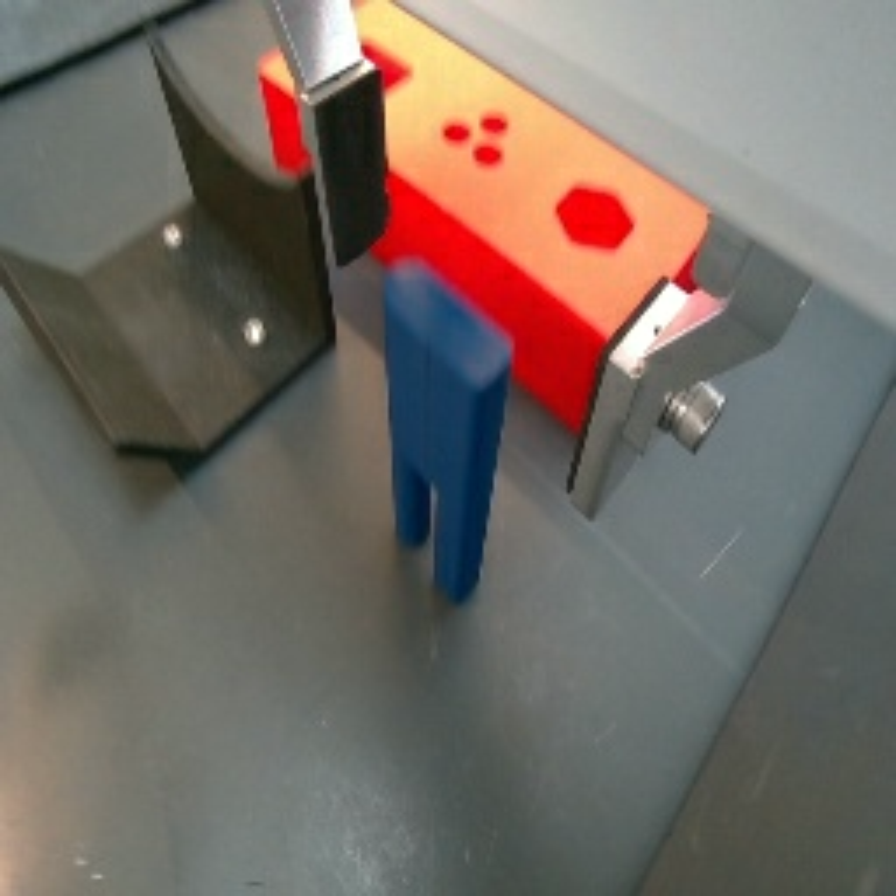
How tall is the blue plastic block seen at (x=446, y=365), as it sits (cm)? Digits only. 10
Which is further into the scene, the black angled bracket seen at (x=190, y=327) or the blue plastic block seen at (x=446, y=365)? black angled bracket
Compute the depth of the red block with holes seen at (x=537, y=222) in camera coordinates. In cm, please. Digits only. 24
